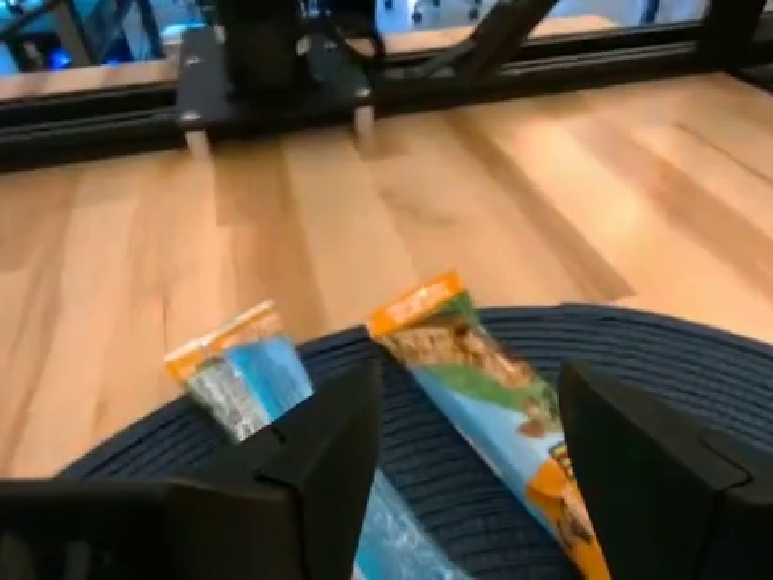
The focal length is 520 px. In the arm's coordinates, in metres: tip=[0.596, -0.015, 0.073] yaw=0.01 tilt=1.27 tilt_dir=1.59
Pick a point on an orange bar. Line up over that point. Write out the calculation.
Orange bar: pixel (490, 392)
Spot straight below the gripper: (471, 539)
Gap right in the picture ≈ 0.008 m
Gap up in the picture ≈ 0.036 m
Picture right, in the arm's axes = (cos(yaw), sin(yaw)) = (cos(0.01), sin(0.01)) = (1.000, 0.010)
Picture up, in the arm's axes = (-sin(yaw), cos(yaw)) = (-0.010, 1.000)
Move = gap right · picture right + gap up · picture up = 0.008 · (1.000, 0.010) + 0.036 · (-0.010, 1.000) = (0.008, 0.036) m
New position = tip + move = (0.596, -0.015) + (0.008, 0.036) = (0.604, 0.021) m
Length of the move = √(0.008² + 0.036²) = 0.037 m
Lined up before the move (within 0.02 m)? 0.037 ≥ 0.02, so no
